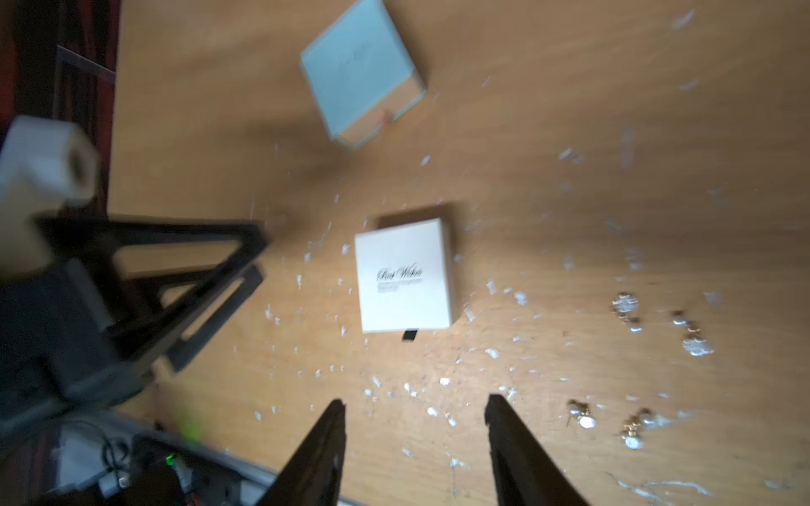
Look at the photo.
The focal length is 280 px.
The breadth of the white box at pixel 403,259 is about 3.1 inches.
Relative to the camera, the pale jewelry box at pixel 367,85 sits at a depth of 10.1 inches.
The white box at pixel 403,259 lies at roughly 9.2 inches from the camera.
